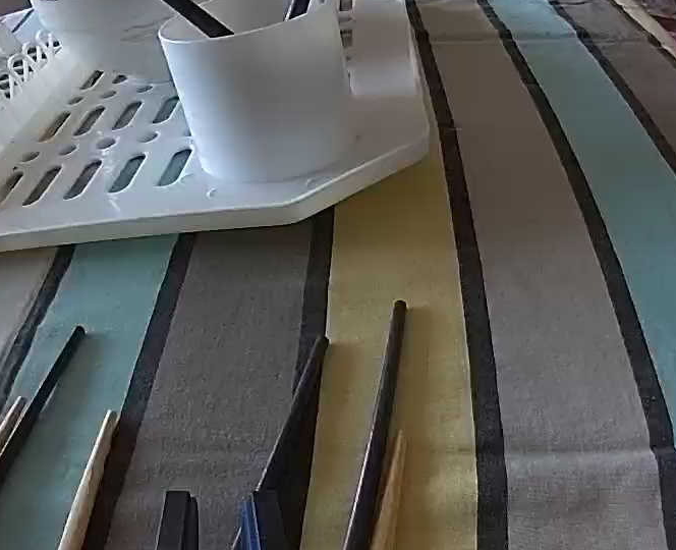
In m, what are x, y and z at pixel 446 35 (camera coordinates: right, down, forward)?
(0.070, -0.145, 0.358)

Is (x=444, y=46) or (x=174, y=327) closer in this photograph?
(x=174, y=327)

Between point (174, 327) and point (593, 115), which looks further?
point (593, 115)

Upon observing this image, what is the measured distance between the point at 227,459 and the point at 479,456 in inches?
2.65

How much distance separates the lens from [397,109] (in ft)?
0.835

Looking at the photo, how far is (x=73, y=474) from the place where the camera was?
0.159 metres

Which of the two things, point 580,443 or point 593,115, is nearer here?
point 580,443

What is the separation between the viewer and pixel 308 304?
7.97 inches

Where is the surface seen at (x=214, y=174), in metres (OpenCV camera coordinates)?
(-0.047, -0.040, 0.242)

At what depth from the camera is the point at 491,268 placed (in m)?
0.208

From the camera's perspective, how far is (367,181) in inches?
8.75

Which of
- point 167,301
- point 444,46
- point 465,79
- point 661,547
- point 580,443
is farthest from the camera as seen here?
point 444,46

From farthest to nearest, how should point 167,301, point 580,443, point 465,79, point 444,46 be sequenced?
point 444,46
point 465,79
point 167,301
point 580,443

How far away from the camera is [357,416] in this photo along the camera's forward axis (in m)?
0.169

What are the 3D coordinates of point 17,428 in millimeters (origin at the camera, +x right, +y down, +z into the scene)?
(-96, 45, 168)

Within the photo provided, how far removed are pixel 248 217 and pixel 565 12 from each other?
300mm

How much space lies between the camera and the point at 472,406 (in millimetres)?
169

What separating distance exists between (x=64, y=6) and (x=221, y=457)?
0.788 feet

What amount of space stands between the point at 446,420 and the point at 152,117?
221mm

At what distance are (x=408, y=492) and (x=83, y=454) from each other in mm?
92

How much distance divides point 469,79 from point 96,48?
193mm

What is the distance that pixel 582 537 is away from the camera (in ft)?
0.451

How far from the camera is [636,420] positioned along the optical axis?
0.525 ft
